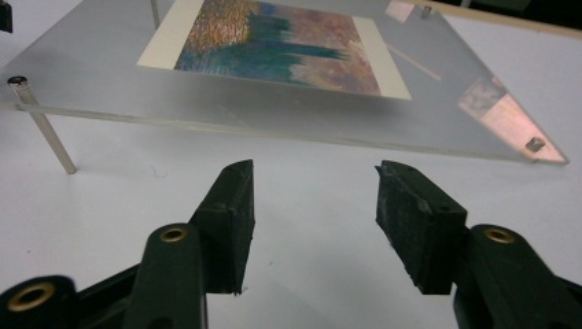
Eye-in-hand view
(1) As seen in the photo, which lies farther from the camera: the point at (x=187, y=247) or the point at (x=121, y=258)?
Solution: the point at (x=121, y=258)
(2) how much deeper in the frame is the point at (x=77, y=267) than the point at (x=95, y=295)
Solution: roughly 94 mm
(3) Give the depth of the point at (x=470, y=311) relative to the camera.
Solution: roughly 67 mm
(4) Out of the point at (x=271, y=306) and the point at (x=198, y=139), which one is the farther away?
Solution: the point at (x=198, y=139)
